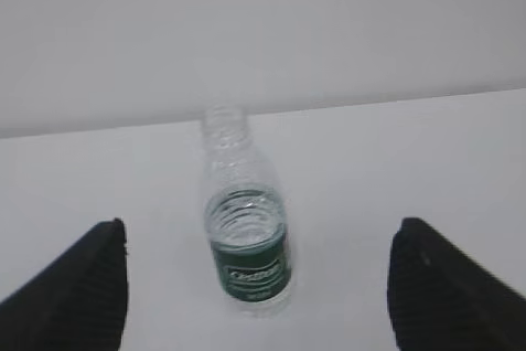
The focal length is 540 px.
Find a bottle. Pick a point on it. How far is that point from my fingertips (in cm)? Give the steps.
Where the fingertips would meet: at (253, 238), depth: about 12.1 cm
Bottle: at (246, 237), depth: about 36.8 cm
Forward = object depth - fingertip depth = 36.8 - 12.1 = 24.7 cm
Right of the fingertips: about -0.7 cm
Down from the fingertips: about 5.1 cm
Straight-line distance = sqrt(forward^2 + right^2 + down^2) = sqrt(24.7^2 + (-0.7)^2 + 5.1^2) = 25.2 cm
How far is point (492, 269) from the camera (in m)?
0.43
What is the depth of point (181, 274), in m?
0.46
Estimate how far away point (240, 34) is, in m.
0.58
